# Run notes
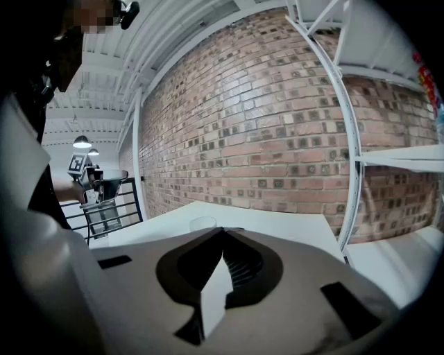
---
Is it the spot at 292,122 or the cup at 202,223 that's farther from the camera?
The spot at 292,122
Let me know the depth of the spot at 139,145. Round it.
164 centimeters
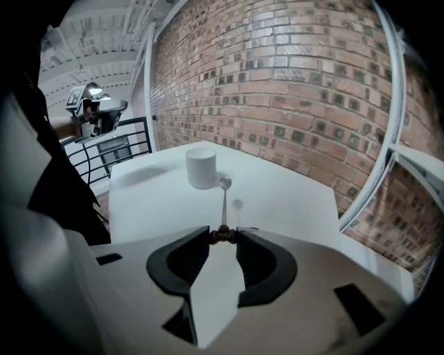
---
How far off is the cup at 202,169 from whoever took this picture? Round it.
26 centimeters
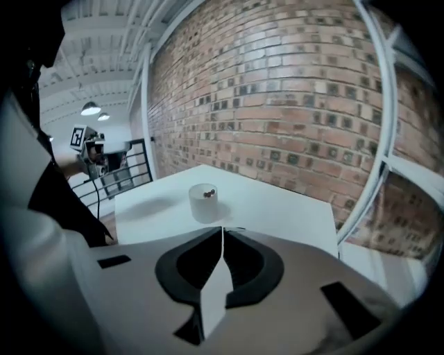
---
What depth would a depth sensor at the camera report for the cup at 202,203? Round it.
26 centimeters
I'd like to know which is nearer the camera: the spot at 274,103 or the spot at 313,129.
The spot at 313,129
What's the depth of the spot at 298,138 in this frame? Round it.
37 centimeters
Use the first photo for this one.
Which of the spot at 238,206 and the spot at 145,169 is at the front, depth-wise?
The spot at 238,206
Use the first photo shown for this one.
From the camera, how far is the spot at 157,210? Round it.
139 centimeters
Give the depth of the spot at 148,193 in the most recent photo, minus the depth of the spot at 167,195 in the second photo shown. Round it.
17 centimeters
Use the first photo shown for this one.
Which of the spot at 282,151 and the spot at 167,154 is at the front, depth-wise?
The spot at 282,151
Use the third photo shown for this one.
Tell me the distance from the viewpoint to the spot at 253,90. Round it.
41 centimeters
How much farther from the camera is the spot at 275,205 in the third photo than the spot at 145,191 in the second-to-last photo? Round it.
10 centimeters
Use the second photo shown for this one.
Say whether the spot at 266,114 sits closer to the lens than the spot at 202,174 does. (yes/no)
No
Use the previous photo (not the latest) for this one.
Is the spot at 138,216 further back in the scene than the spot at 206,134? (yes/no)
No
